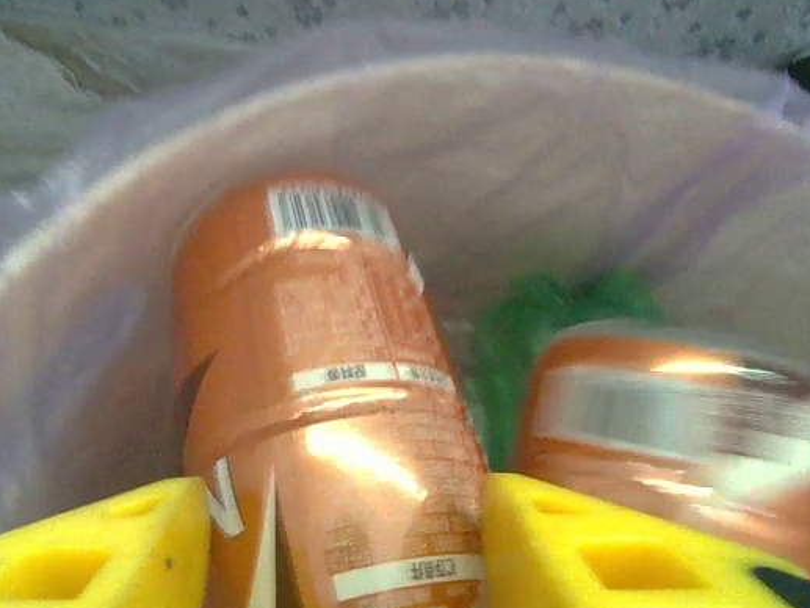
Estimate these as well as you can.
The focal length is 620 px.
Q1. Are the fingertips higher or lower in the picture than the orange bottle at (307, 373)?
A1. In the picture, the fingertips appear lower than the orange bottle at (307, 373).

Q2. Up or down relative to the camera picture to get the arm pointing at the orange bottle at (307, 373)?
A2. Camera frame says up.

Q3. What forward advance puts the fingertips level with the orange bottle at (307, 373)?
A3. 1.5 cm or so.

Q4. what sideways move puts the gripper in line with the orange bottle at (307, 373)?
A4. Roughly 0.5 cm to the left for the orange bottle at (307, 373).

